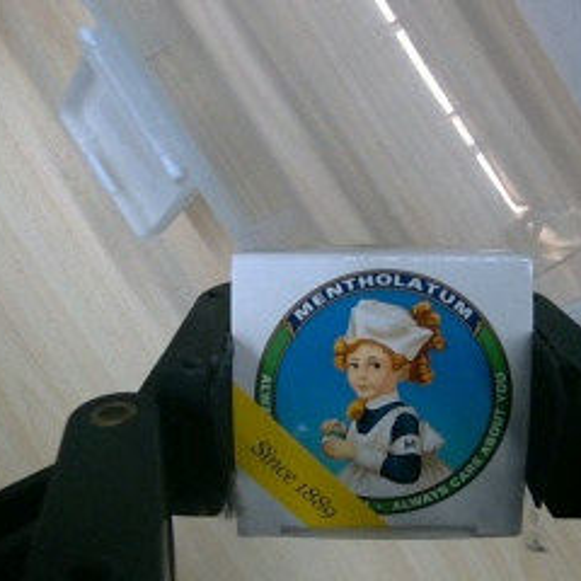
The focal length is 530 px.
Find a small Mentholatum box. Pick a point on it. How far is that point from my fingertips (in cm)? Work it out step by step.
Where the fingertips would meet: pixel (365, 320), depth ≈ 11.2 cm
Small Mentholatum box: pixel (383, 332), depth ≈ 8.1 cm
Forward = object depth - fingertip depth = 8.1 - 11.2 = -3.1 cm
Right of the fingertips ≈ 0.0 cm
Down from the fingertips ≈ 0.0 cm
Total distance = sqrt(forward^2 + right^2 + down^2) = sqrt((-3.1)^2 + 0.0^2 + 0.0^2) = 3.1 cm
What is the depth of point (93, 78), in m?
0.199
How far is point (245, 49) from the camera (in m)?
0.281
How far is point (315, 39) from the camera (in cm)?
28.3
